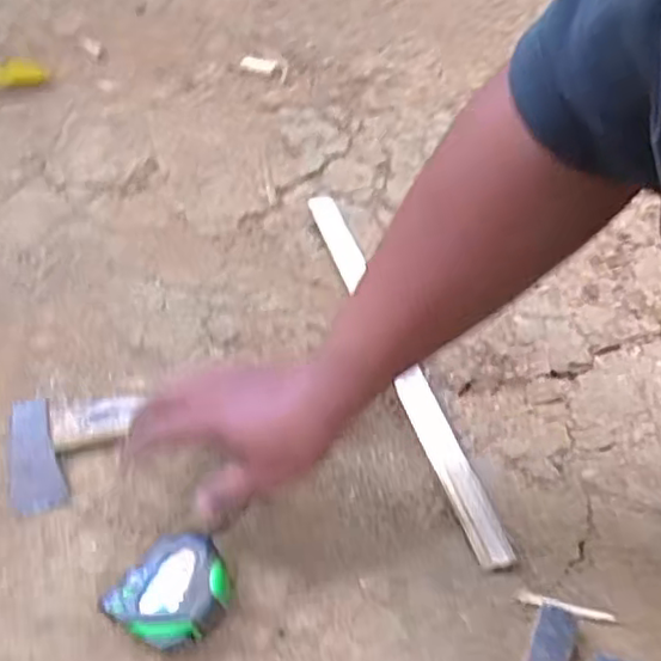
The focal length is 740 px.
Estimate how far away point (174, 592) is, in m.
0.487
